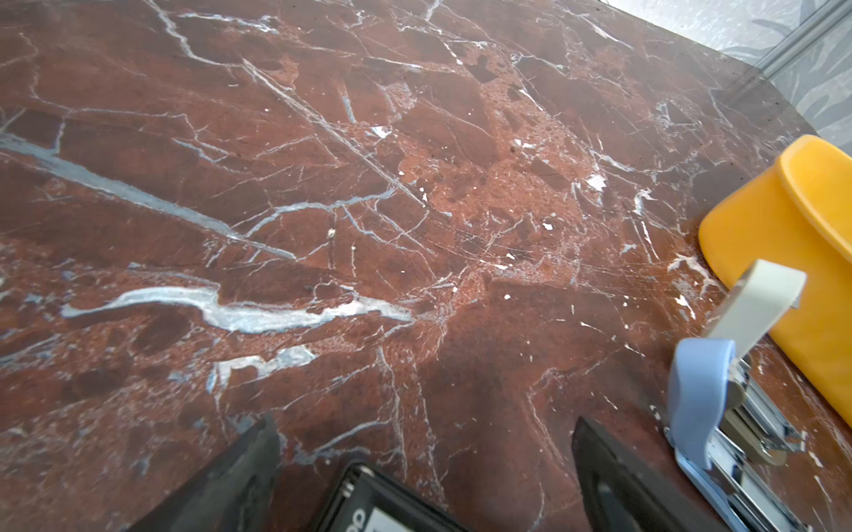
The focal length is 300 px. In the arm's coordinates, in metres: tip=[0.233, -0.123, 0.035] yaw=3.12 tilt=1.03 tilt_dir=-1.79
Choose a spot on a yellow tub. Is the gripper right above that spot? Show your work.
Yellow tub: at (776, 213)
Where the gripper would land: (399, 440)
Error right in the picture ≈ 0.227 m
Error up in the picture ≈ 0.115 m
Picture right, in the arm's axes = (cos(yaw), sin(yaw)) = (cos(3.12), sin(3.12)) = (-1.000, 0.022)
Picture up, in the arm's axes = (-sin(yaw), cos(yaw)) = (-0.022, -1.000)
Move = error right × picture right + error up × picture up = 0.227 × (-1.000, 0.022) + 0.115 × (-0.022, -1.000) = (-0.230, -0.110) m
New position = tip + move = (0.233, -0.123) + (-0.230, -0.110) = (0.003, -0.233) m
Distance to move = √((-0.230)² + (-0.110)²) = 0.255 m
Lined up (within 0.02 m)? 0.255 ≥ 0.02, so no
